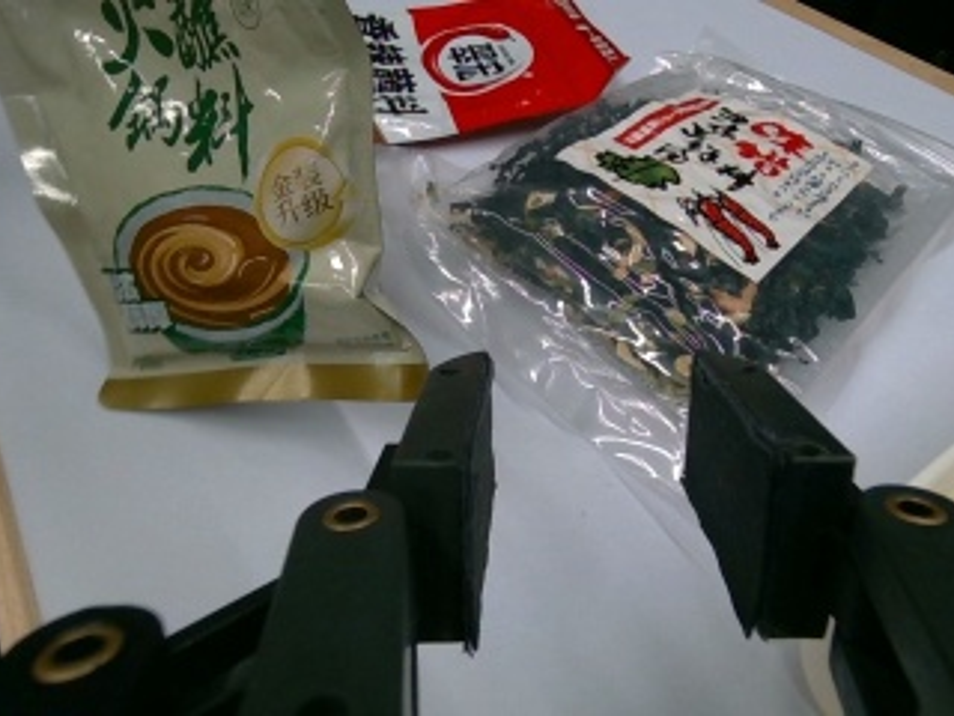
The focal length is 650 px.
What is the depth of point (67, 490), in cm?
19.8
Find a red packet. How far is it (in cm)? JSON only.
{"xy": [493, 52], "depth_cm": 37.4}
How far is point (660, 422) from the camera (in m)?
0.22
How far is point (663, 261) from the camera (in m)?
0.24
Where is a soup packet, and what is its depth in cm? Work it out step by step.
Location: (225, 192)
Edge pixels: (52, 225), (375, 165)
Apparent span = √((375 − 52)² + (225 − 165)²) = 329 px
Actual span ≈ 9.0 cm
Depth = focal length × actual span / apparent span = 650 × 9.0 / 329 = 17.8 cm
